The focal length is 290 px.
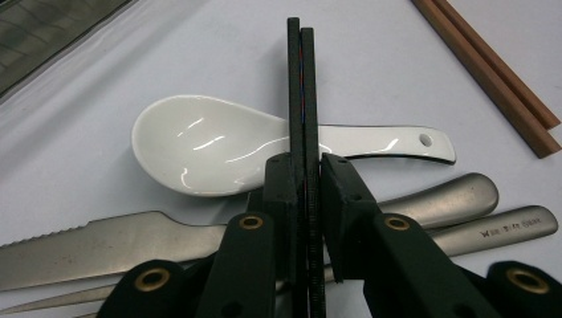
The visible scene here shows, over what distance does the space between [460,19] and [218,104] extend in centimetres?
15.7

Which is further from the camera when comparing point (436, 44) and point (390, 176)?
point (436, 44)

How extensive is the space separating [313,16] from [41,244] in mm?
171

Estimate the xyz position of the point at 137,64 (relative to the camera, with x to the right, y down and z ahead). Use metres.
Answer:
(-0.072, -0.048, 0.144)

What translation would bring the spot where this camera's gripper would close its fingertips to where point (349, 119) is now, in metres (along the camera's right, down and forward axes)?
(0.023, -0.026, 0.026)

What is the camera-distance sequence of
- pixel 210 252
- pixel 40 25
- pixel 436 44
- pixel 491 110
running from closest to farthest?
pixel 210 252 < pixel 40 25 < pixel 491 110 < pixel 436 44

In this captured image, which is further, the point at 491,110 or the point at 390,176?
the point at 491,110

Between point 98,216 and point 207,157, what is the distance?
48 millimetres

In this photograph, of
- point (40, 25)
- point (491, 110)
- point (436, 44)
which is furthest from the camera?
point (436, 44)

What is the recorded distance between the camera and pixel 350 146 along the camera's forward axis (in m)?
0.117

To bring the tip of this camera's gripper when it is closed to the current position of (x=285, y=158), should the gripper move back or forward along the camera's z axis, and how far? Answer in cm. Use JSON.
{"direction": "back", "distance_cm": 1.8}

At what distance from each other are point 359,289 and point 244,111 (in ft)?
0.263

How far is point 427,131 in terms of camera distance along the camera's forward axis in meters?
0.126

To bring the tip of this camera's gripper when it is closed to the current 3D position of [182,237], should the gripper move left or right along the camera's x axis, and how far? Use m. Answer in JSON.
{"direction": "left", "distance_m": 0.045}

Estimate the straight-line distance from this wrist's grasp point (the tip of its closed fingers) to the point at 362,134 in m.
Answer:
0.031

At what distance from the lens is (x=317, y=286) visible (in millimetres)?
82

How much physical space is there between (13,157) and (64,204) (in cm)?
3.2

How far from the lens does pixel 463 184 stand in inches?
4.79

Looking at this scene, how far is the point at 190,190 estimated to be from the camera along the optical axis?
10.0 centimetres

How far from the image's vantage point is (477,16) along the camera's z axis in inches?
7.33

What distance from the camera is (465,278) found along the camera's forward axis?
0.051 m

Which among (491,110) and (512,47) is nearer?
(491,110)

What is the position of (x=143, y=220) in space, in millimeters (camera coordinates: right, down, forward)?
(-51, 23, 106)

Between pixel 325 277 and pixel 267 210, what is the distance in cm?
3.1

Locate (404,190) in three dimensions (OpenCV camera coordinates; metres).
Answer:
(0.054, 0.013, 0.124)

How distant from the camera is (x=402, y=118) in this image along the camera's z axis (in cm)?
14.3

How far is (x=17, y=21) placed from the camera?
11.8 centimetres
